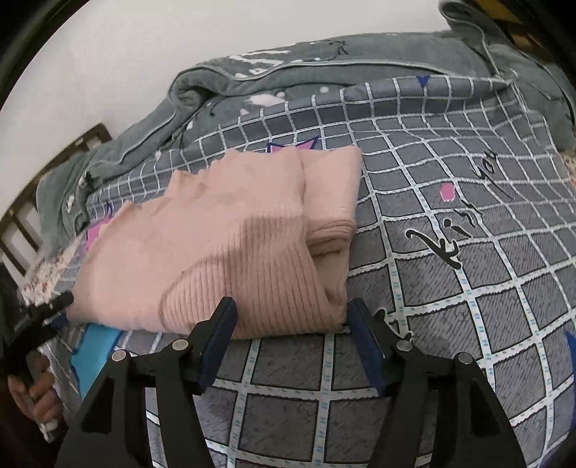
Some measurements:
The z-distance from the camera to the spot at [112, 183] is 40.2 cm.
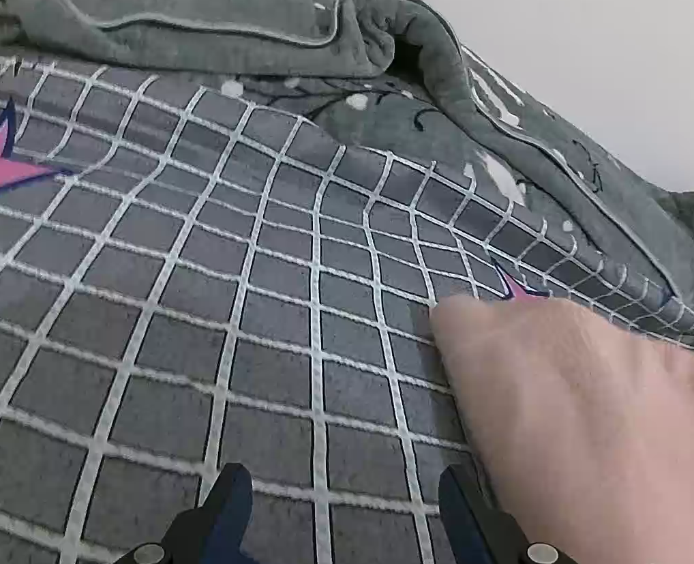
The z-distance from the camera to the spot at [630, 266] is 42.5 cm.
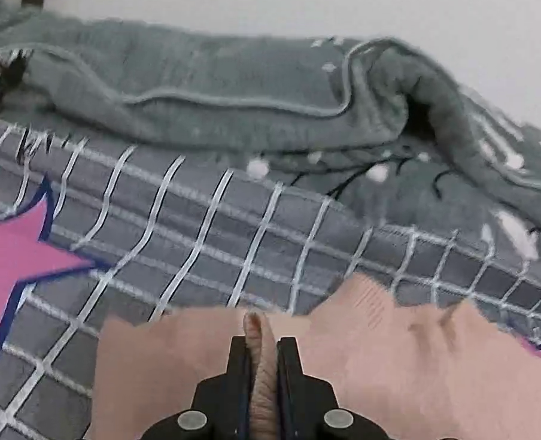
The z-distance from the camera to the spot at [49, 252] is 23.5 cm.
